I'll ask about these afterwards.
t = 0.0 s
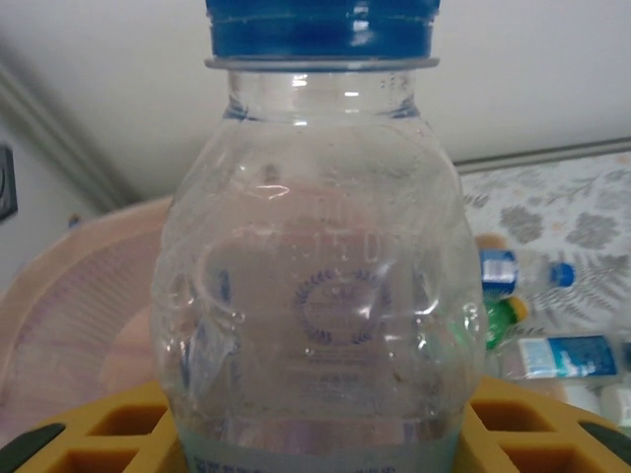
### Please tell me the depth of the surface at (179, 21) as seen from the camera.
approx. 17 in

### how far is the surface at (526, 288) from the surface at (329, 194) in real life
approx. 19 in

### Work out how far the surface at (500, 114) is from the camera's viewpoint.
approx. 22 in

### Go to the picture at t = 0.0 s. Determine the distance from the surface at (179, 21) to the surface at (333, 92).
approx. 17 in

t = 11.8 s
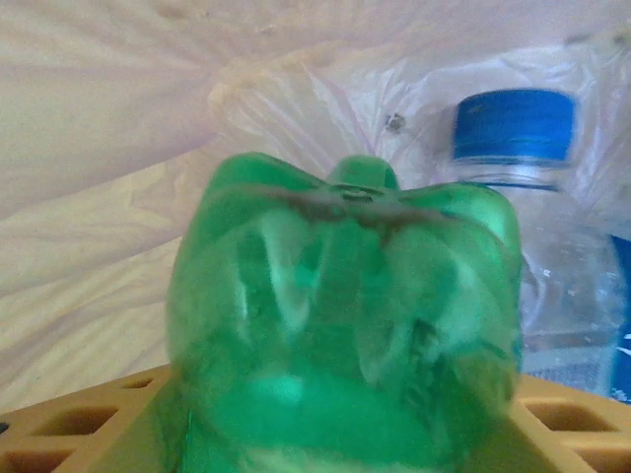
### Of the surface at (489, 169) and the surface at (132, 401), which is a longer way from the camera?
the surface at (489, 169)

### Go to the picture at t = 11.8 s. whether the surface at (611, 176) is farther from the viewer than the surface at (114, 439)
yes

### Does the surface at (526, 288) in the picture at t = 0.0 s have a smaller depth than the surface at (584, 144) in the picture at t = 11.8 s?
no

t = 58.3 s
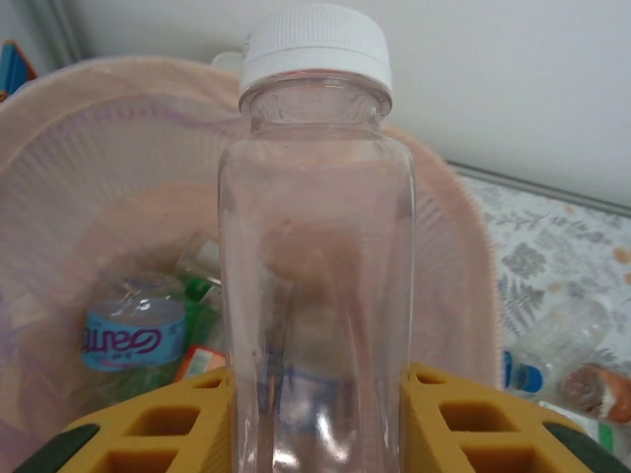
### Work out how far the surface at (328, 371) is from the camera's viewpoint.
approx. 3 in

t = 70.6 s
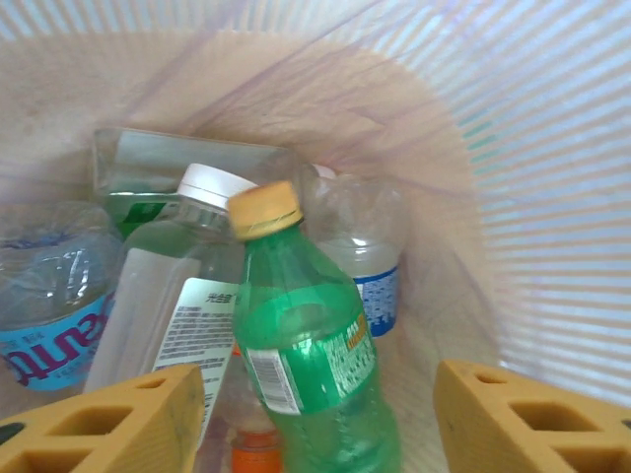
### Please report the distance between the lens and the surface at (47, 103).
approx. 6 in

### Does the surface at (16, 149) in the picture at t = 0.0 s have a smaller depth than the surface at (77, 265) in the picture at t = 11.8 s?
no

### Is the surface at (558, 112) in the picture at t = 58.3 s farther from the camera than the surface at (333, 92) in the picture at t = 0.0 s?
yes

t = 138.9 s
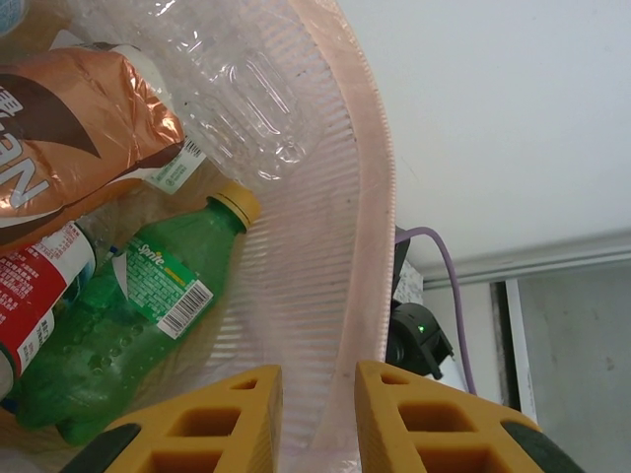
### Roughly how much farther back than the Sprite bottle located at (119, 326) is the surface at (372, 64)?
approx. 15 in

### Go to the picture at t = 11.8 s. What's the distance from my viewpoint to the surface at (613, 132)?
approx. 6 in

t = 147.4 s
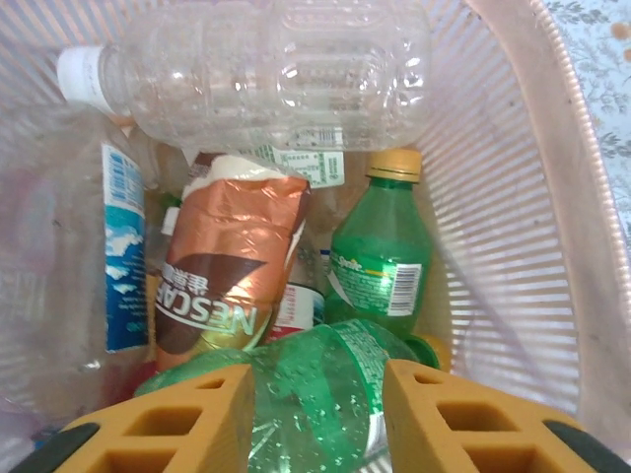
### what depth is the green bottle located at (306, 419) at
approx. 6 in

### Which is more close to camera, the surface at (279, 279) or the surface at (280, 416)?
the surface at (280, 416)

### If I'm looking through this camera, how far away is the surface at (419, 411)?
approx. 3 in

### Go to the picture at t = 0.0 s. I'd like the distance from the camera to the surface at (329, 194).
approx. 4 in

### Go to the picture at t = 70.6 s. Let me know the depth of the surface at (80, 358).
approx. 7 in

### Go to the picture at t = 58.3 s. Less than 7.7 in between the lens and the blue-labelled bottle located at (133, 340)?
no

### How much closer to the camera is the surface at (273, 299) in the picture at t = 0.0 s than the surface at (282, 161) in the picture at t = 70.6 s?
7 in

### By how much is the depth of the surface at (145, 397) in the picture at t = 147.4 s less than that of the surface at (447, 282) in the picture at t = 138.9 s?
38 in

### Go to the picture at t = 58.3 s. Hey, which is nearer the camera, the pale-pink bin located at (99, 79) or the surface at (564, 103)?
the pale-pink bin located at (99, 79)

